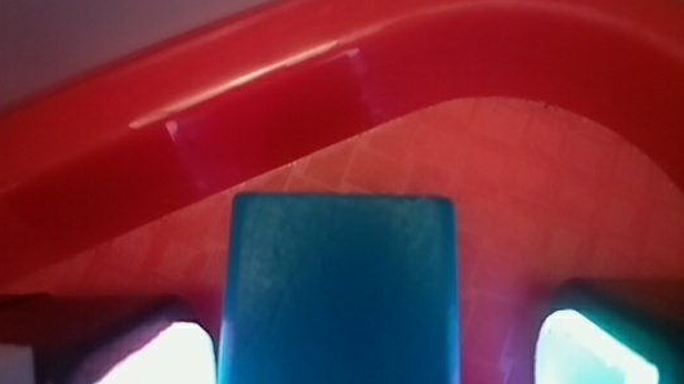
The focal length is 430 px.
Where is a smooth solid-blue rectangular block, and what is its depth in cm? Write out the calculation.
Location: (339, 379)
Endpoints: (222, 333), (457, 333)
Span in the image = 457 - 222 = 235 px
Physical span ~ 3.1 cm
Depth = focal length * physical span / span in the image = 430 * 3.1 / 235 = 5.7 cm
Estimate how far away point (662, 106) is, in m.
0.065
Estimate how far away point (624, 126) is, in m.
0.071
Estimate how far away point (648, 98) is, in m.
0.066
